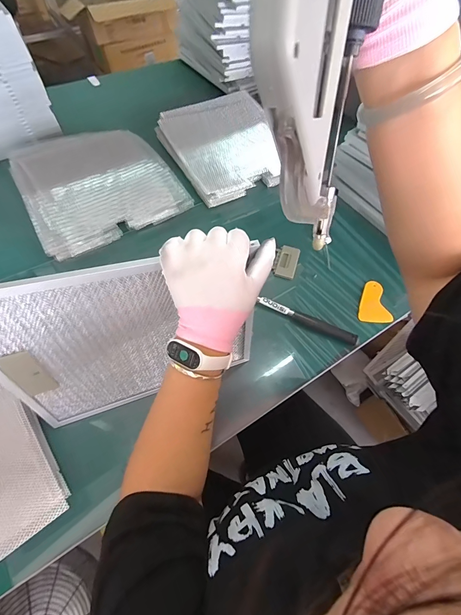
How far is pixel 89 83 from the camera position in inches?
40.39

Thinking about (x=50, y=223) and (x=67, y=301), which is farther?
(x=50, y=223)

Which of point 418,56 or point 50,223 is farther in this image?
point 50,223

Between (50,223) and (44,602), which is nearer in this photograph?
(50,223)

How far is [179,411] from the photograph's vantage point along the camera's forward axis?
0.322 meters

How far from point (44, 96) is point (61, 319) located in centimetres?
70.4

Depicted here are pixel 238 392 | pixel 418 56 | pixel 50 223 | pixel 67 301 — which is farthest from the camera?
pixel 238 392

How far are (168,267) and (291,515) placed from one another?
0.269 m

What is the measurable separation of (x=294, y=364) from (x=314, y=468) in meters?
0.607

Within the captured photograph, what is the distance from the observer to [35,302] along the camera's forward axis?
1.080 ft

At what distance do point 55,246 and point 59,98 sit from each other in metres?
0.713

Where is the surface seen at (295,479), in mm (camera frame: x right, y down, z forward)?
(74, 196, 334)

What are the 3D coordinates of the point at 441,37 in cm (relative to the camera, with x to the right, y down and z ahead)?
(13.9, -17.6, 20.1)

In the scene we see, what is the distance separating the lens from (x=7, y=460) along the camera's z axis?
0.432 m

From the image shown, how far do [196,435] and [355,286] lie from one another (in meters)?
0.707

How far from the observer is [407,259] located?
30.5 cm

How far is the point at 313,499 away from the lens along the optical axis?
0.296 metres

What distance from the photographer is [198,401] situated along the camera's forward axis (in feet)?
1.086

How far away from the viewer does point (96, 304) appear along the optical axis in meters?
0.349

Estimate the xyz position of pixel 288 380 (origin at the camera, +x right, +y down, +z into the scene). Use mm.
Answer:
(177, 226, 909)

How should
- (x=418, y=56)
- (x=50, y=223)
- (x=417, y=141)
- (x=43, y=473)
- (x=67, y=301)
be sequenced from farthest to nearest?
(x=50, y=223) > (x=43, y=473) > (x=67, y=301) > (x=417, y=141) > (x=418, y=56)

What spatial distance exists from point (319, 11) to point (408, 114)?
0.139m

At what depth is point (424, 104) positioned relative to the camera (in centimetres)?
21.8
